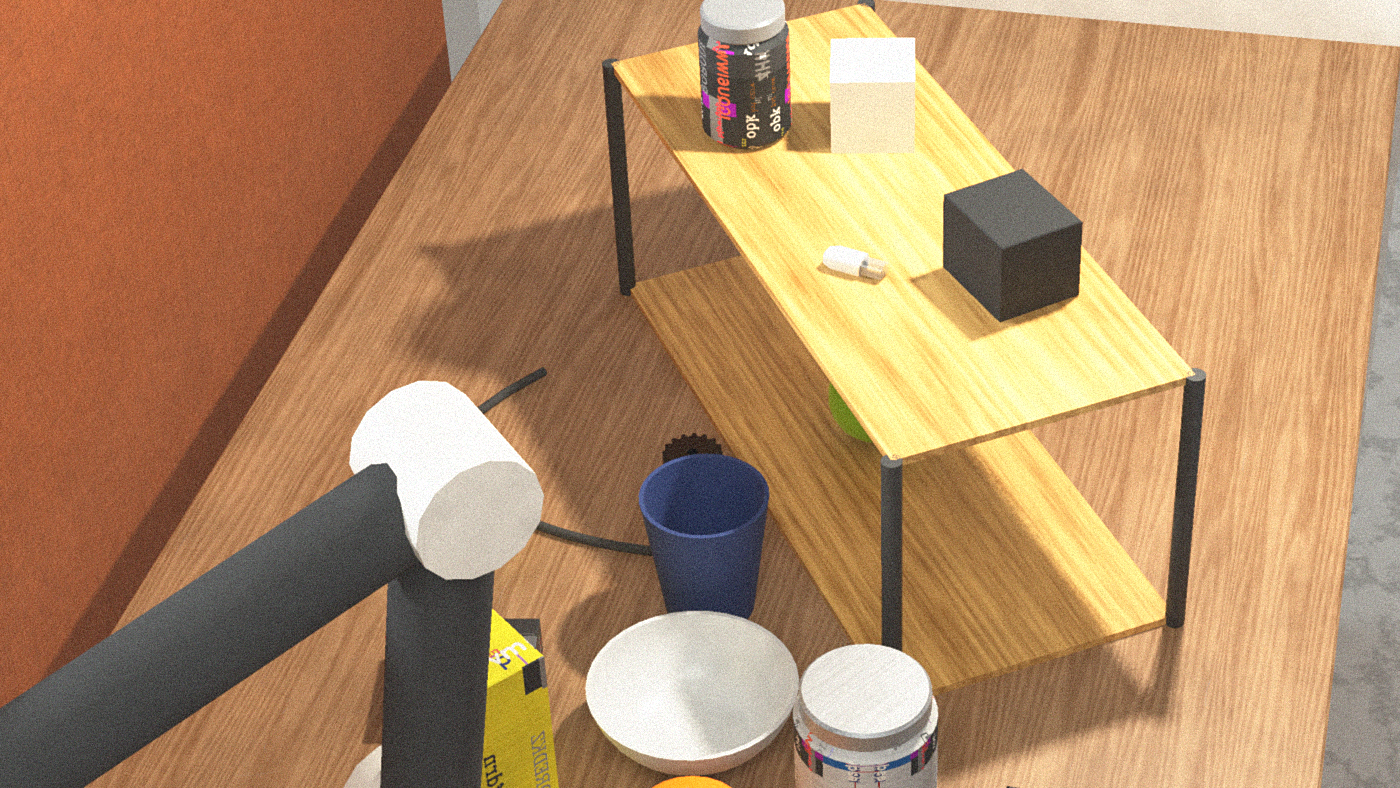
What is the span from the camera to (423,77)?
100.87 inches

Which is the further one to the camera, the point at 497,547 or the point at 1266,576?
the point at 1266,576

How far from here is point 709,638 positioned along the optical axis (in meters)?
1.748

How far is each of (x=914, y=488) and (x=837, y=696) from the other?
342 mm

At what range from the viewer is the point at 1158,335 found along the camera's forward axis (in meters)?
1.690

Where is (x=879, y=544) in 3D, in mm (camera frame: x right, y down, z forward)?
(122, 103, 1848)

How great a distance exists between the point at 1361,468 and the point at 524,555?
1375mm

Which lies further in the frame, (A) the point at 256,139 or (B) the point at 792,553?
(A) the point at 256,139

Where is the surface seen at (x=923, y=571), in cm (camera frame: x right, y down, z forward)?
(15.0, 11.9, 182.4)

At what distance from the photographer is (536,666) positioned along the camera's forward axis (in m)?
1.602

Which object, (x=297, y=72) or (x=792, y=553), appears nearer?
(x=792, y=553)

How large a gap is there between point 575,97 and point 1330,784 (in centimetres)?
98.1

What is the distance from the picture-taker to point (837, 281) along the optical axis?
1750 mm

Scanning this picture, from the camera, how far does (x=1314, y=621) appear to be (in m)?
1.777

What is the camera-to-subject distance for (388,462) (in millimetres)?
1387

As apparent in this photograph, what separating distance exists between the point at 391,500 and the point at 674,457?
55.8 cm

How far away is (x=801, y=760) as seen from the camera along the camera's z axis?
5.226ft
